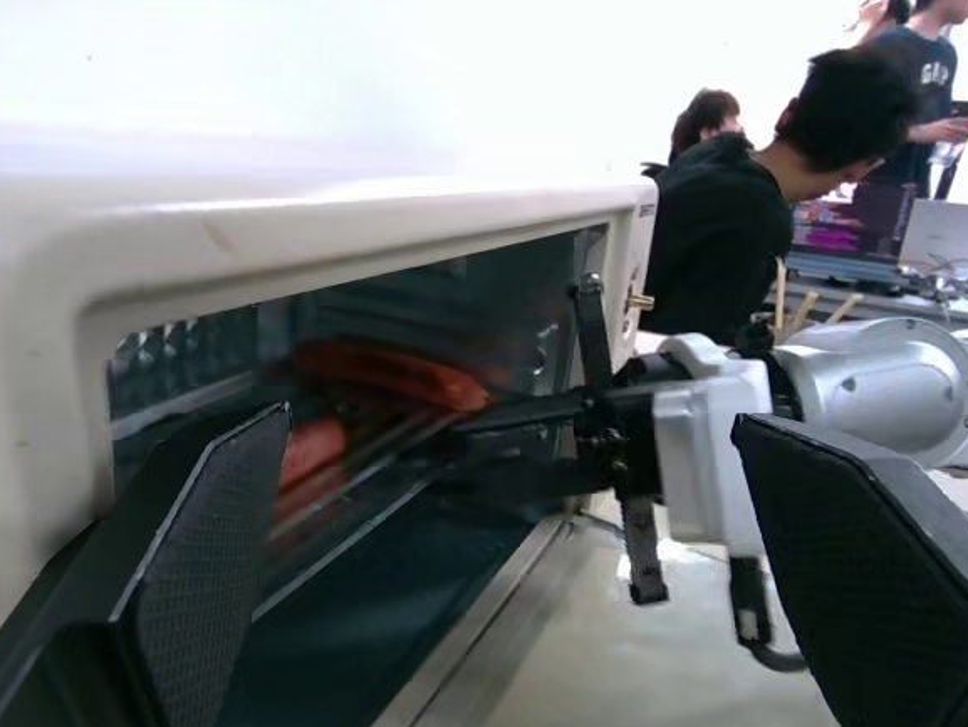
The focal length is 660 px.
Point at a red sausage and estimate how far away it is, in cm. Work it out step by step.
Pixel: (383, 368)
Edge pixels: (389, 390), (398, 351)
Span in pixels = √((398 − 389)² + (390 − 351)²) = 40 px
Physical span ≈ 2.2 cm
Distance = focal length × physical span / span in pixels = 660 × 2.2 / 40 = 36.3 cm
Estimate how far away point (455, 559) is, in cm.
33.2
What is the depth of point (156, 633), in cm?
6.1
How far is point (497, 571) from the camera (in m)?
0.330
